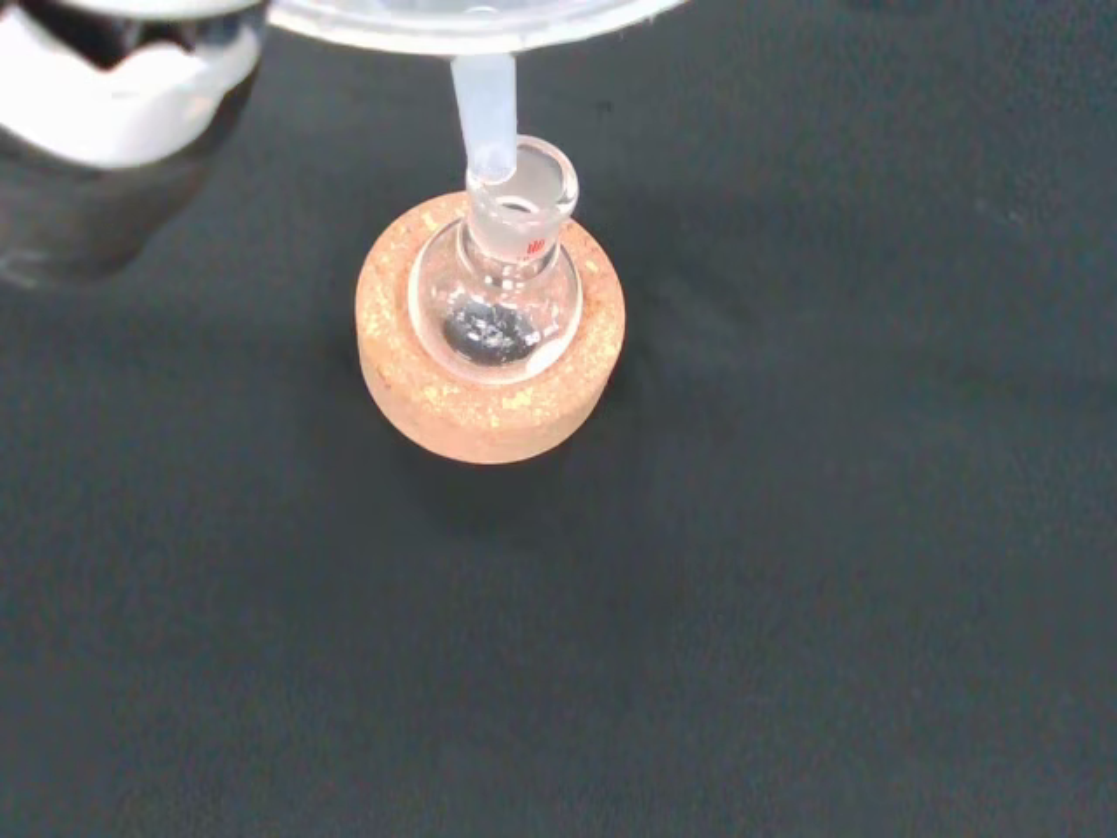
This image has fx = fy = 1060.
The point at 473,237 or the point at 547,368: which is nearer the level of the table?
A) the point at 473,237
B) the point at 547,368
B)
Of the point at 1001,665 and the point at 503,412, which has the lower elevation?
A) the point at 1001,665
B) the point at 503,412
A)
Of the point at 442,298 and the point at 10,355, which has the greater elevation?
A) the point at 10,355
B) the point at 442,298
B)
